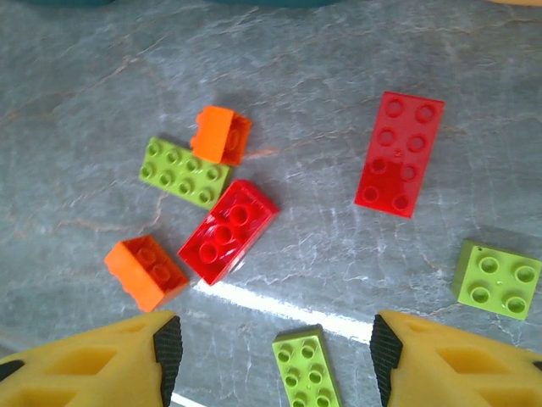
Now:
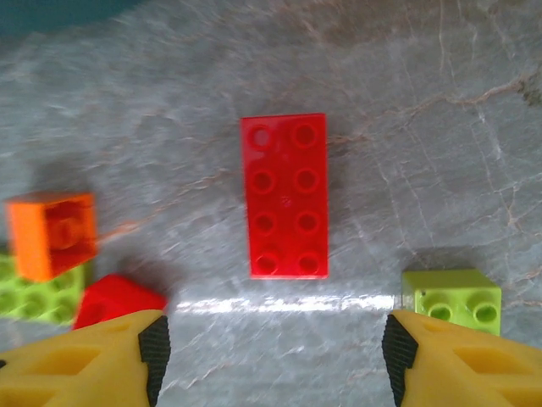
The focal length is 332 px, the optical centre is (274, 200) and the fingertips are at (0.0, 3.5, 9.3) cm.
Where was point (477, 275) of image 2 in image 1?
[525, 255]
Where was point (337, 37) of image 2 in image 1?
[465, 56]
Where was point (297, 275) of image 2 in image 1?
[389, 210]
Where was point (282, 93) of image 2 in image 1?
[412, 85]
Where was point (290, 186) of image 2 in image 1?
[405, 144]
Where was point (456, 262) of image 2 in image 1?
[510, 244]
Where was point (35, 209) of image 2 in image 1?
[228, 112]
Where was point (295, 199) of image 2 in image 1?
[406, 154]
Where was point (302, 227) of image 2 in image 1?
[404, 175]
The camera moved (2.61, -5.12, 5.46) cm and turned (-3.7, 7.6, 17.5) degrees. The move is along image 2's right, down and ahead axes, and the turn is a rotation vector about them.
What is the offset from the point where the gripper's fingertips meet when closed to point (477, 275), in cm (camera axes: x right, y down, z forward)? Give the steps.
Same point in image 1: (525, 255)
Lens distortion: small
Without the rotation = (525, 255) rotated by (3.7, -7.6, -17.5) degrees = (463, 165)
Parallax in y = 165 - 275 = -110 px
Pixels from centre = 165 - 200 = -35 px
Depth = (focal length × move down - pixels from centre × move ahead) / parallax = (332 × (-5.12) - (-35) × 5.46) / (-110) = (-1699.84 - (-191.1)) / (-110) = -1508.74 / (-110) = 13.7 cm
Right of the camera = (x - centre x) × depth / focal length = (477 - 274) × 13.7 / 332 = 8.4 cm
Down from the camera = (y - centre y) × depth / focal length = (275 - 200) × 13.7 / 332 = 3.1 cm
Offset = (right, down, depth) - fingertips = (8.4, 3.1, 13.7) - (0.0, 3.5, 9.3) = (8.4, -0.4, 4.4) cm
Between the fingers? no
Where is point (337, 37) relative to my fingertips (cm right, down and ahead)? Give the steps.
Same point in image 1: (465, 56)
Lens distortion: small
Without the rotation = (465, 56) rotated by (3.7, -7.6, -17.5) degrees = (364, -5)
Parallax in y = -5 - 37 = -42 px
Pixels from centre = -5 - 200 = -205 px
Depth = (focal length × move down - pixels from centre × move ahead) / parallax = (332 × (-5.12) - (-205) × 5.46) / (-42) = (-1699.84 - (-1119.3)) / (-42) = -580.54 / (-42) = 13.8 cm
Right of the camera = (x - centre x) × depth / focal length = (337 - 274) × 13.8 / 332 = 2.6 cm
Down from the camera = (y - centre y) × depth / focal length = (37 - 200) × 13.8 / 332 = -6.8 cm
Offset = (right, down, depth) - fingertips = (2.6, -6.8, 13.8) - (0.0, 3.5, 9.3) = (2.6, -10.3, 4.5) cm
Between the fingers? no
